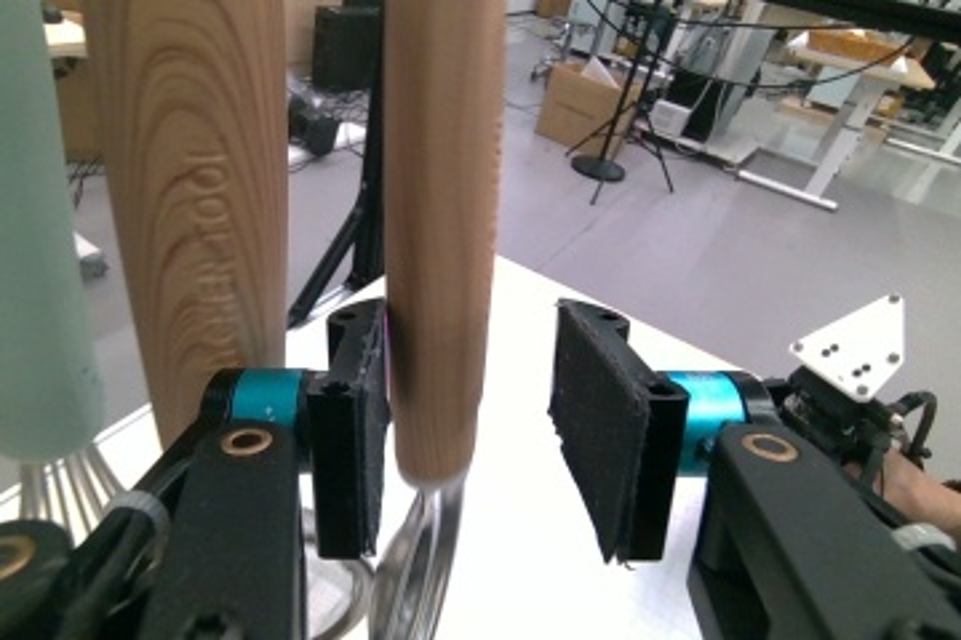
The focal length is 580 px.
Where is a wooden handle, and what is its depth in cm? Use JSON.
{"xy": [185, 57], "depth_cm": 8.2}
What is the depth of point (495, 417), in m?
0.55
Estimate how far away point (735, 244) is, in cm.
241.7
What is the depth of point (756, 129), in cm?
363.8
